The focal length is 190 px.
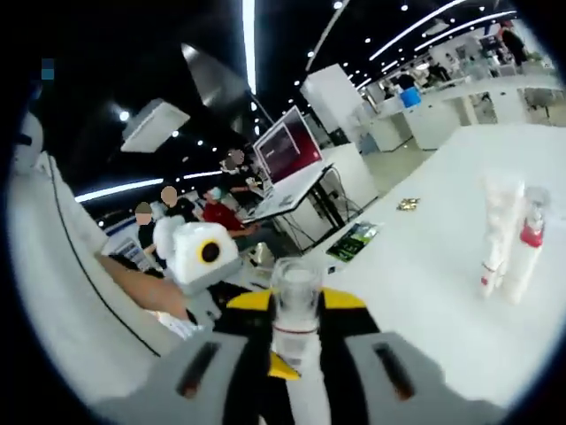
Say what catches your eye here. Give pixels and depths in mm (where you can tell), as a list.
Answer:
- laptop (286, 145): 728 mm
- table (424, 292): 236 mm
- tube (495, 237)
- clear cap (296, 282)

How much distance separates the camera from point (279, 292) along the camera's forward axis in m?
0.10

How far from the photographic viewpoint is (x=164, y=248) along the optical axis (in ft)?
0.49

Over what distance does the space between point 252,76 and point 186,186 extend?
3756mm

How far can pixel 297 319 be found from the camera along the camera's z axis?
3.93 inches

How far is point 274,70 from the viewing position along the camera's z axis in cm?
325.4

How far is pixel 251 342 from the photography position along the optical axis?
0.06 metres

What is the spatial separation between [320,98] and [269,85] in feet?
4.44

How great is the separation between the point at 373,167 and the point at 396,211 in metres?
3.03

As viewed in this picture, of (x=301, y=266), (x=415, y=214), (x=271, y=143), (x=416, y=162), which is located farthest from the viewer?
(x=416, y=162)

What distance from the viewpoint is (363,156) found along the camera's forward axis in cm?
420.6

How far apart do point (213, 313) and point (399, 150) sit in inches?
150.73

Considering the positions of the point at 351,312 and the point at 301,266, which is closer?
the point at 351,312

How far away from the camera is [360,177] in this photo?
2.07 meters

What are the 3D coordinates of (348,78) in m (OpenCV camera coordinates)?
(1.400, -3.456, 3.947)

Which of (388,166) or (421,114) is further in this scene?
(388,166)

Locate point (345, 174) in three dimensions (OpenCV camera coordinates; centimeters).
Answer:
(56.3, -37.0, 203.2)

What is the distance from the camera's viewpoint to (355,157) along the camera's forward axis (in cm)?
201.1
